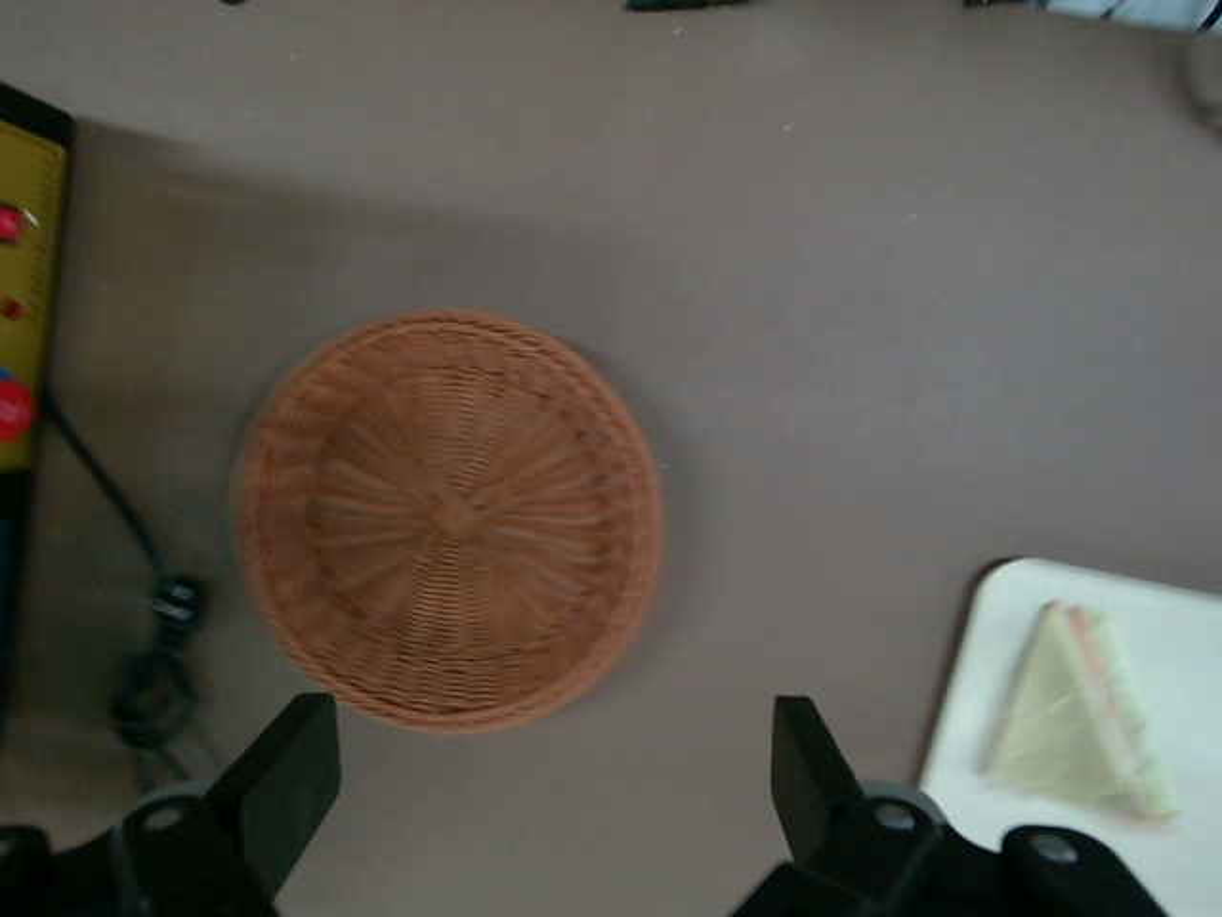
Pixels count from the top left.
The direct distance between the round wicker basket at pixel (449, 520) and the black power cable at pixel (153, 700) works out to 28.0 centimeters.
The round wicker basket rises 5.5 centimeters from the tabletop.
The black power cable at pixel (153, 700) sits 57.5 centimeters from the camera.
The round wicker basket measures 29.2 centimeters across.
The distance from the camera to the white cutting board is 55.6 centimeters.
